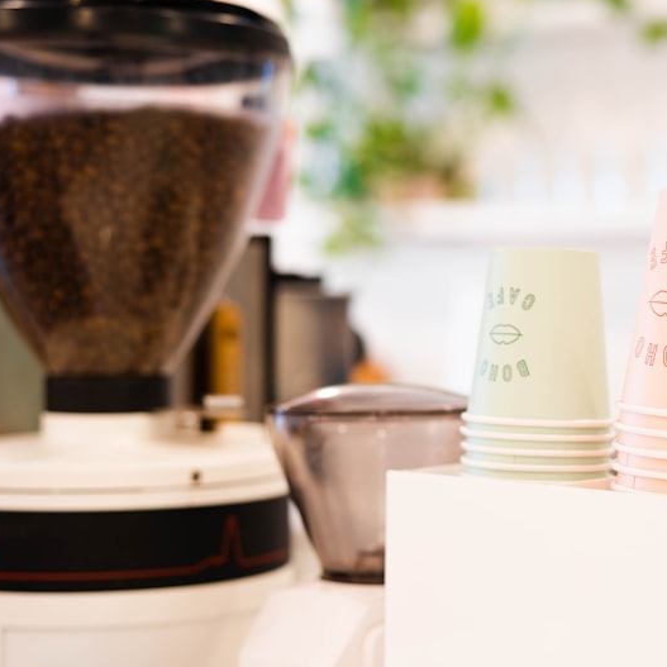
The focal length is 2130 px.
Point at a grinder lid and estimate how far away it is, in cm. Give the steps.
Position in the image: (372, 401)
Endpoints: (268, 411), (463, 399)
Apparent size = sqrt((463 - 268)^2 + (411 - 399)^2) = 195 px
True size ≈ 11.6 cm
Depth = focal length * true size / apparent size = 2130 * 11.6 / 195 = 126.7 cm
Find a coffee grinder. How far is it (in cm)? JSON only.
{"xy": [349, 549], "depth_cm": 126.7}
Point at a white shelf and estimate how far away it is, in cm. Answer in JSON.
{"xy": [639, 220], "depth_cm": 322.7}
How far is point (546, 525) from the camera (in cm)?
106.5
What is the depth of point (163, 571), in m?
1.311
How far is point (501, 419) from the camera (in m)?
1.106
